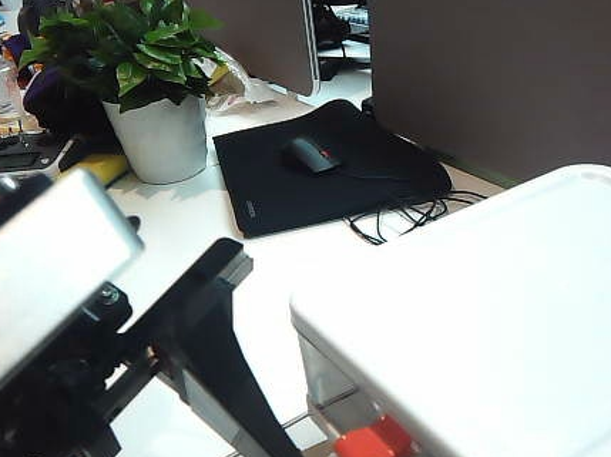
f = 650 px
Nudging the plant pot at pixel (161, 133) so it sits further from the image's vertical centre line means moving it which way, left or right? Left
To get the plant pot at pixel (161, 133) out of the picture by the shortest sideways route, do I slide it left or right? Left
